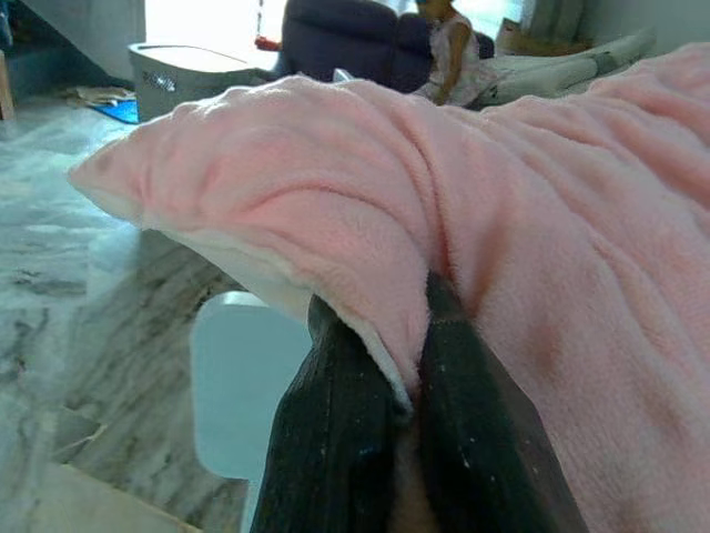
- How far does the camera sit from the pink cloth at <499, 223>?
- Approximately 10.4 centimeters.
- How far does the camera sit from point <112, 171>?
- Approximately 13.8 centimeters.
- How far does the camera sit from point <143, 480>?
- Approximately 90.2 centimeters.
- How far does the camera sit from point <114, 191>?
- Approximately 13.6 centimeters.
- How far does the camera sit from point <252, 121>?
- Approximately 11.3 centimeters.
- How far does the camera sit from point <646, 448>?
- Approximately 7.3 centimeters.
